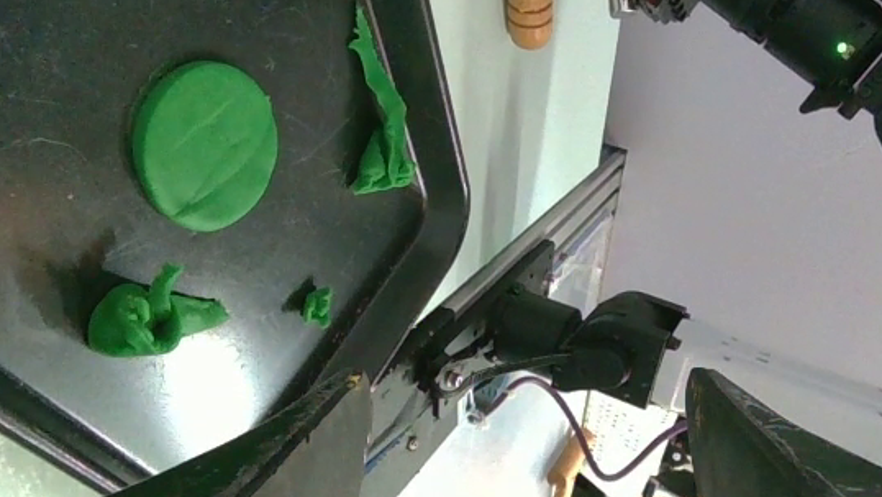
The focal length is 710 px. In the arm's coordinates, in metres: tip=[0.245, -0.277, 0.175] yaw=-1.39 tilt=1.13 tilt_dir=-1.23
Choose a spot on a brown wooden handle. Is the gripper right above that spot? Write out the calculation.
Brown wooden handle: at (527, 22)
Going straight down, the gripper lands at: (4, 188)
Gap right in the image ≈ 0.308 m
Gap up in the image ≈ -0.059 m, after correcting for the viewing angle (in raw pixels, the point is above the landing spot)
Image right, in the arm's axes = (cos(yaw), sin(yaw)) = (cos(-1.39), sin(-1.39)) = (0.180, -0.984)
Image up, in the arm's axes = (-sin(yaw), cos(yaw)) = (0.984, 0.180)
Move = gap right × image right + gap up × image up = 0.308 × (0.180, -0.984) + (-0.059) × (0.984, 0.180) = (-0.003, -0.314) m
New position = tip + move = (0.245, -0.277) + (-0.003, -0.314) = (0.242, -0.591) m
Distance to move = √((-0.003)² + (-0.314)²) = 0.314 m
Lined up (within 0.02 m)? 0.314 ≥ 0.02, so no
